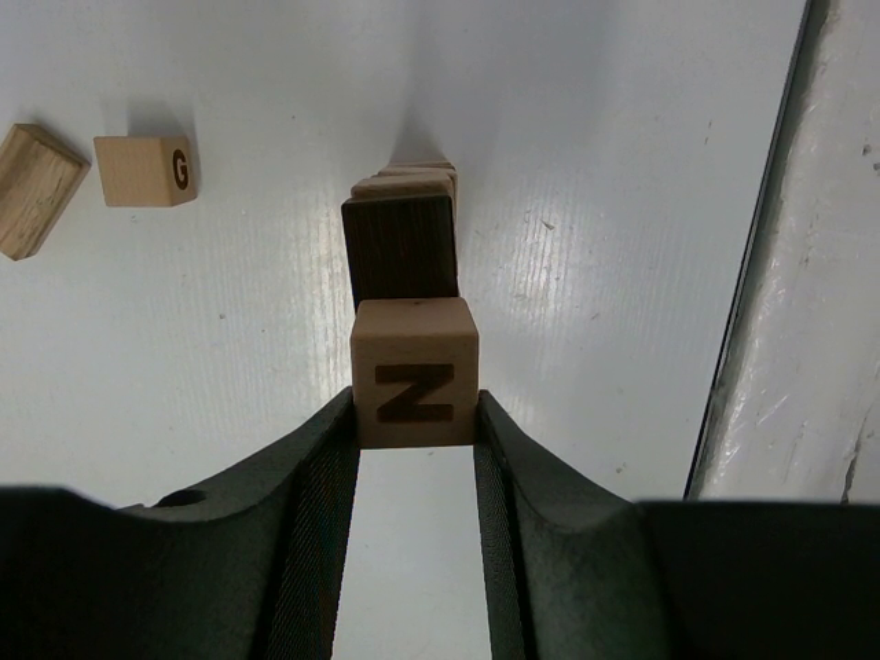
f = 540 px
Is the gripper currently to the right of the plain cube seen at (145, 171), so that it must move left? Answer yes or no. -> Yes
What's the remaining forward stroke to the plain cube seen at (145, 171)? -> About 12.1 centimeters along the axis.
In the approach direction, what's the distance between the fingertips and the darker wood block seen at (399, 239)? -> Estimated 3.1 centimeters.
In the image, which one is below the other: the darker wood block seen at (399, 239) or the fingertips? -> The fingertips appear below the darker wood block seen at (399, 239) in the image.
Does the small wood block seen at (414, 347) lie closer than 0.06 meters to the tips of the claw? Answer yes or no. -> Yes
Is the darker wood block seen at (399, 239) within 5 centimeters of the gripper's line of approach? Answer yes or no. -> Yes
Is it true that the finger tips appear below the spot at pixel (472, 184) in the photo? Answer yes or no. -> Yes.
